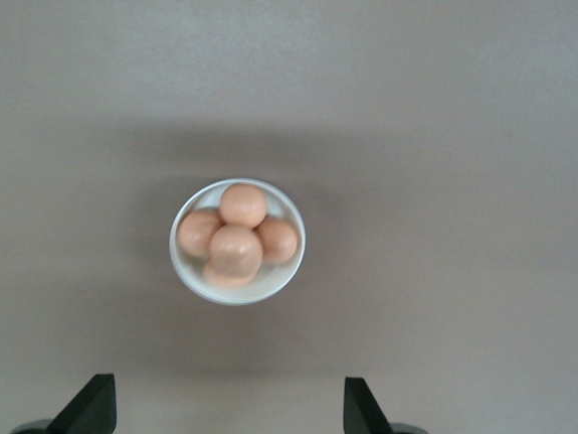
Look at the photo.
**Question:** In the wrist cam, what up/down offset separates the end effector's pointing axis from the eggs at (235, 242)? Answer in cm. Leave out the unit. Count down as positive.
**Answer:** -4.1

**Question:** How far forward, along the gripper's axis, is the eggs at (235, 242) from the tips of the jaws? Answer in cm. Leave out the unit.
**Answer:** 17.7

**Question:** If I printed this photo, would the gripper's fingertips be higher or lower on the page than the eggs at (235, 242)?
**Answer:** lower

